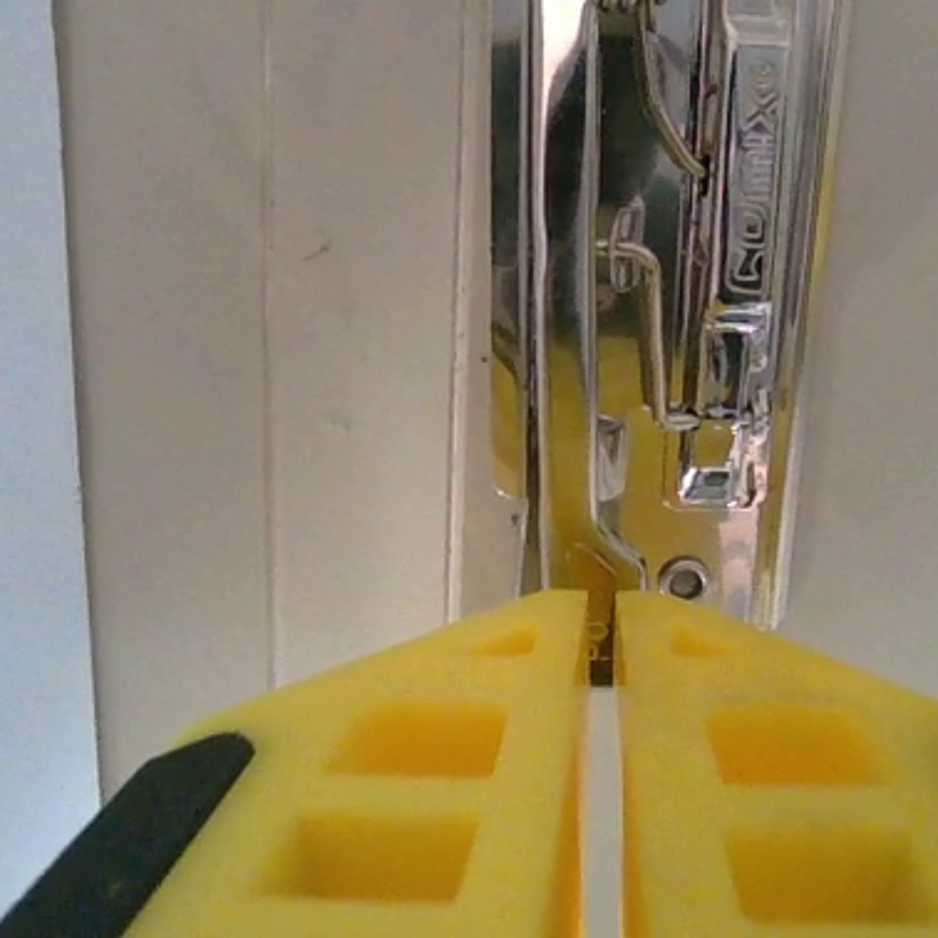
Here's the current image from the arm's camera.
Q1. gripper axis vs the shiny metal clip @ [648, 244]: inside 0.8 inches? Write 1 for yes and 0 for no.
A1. 0

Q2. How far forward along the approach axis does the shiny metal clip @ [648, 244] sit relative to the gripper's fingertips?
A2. 1.3 centimetres.

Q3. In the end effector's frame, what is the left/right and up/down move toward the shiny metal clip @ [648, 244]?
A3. Right by 0.4 centimetres, up by 3.6 centimetres.

